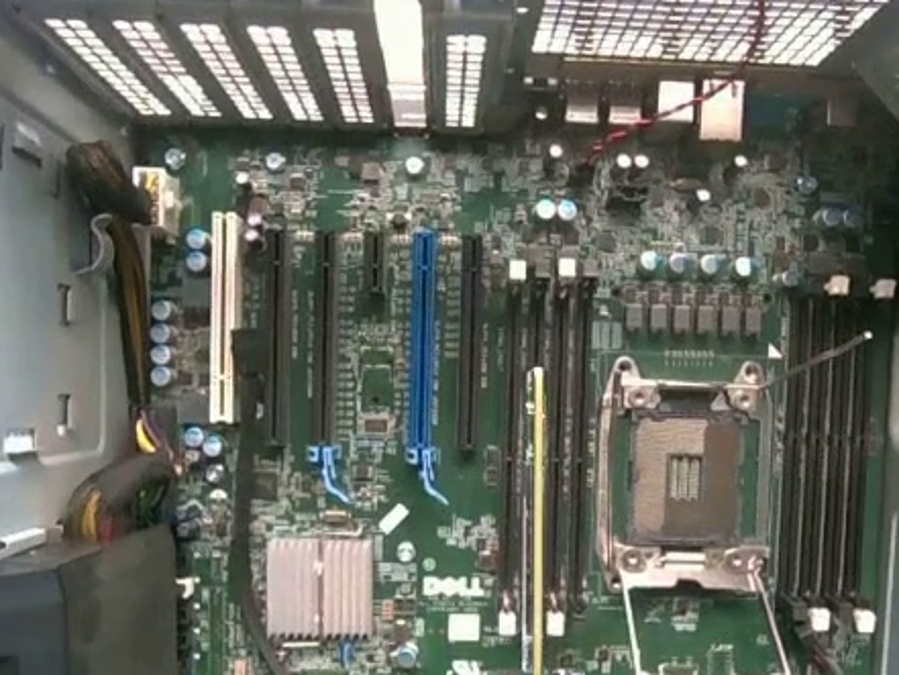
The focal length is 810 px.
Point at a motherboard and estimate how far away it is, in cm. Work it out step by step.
Position in the image: (565, 431)
Endpoints: (184, 447), (883, 436)
Apparent size = sqrt((883 - 184)^2 + (447 - 436)^2) = 699 px
True size ≈ 30.6 cm
Distance from the camera = focal length * true size / apparent size = 810 * 30.6 / 699 = 35.5 cm
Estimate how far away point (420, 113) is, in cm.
31.9
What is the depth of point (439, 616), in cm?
35.4
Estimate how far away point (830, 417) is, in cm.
35.6
